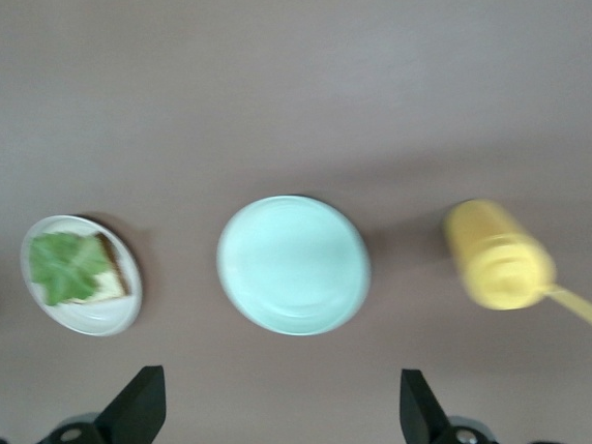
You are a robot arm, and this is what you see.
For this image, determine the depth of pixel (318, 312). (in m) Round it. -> 0.56 m
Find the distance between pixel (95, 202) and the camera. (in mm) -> 607 mm
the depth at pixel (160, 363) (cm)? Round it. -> 67 cm
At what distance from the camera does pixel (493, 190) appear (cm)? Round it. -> 47 cm
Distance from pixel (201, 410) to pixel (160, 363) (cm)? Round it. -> 11 cm
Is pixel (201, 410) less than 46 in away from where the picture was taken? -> yes
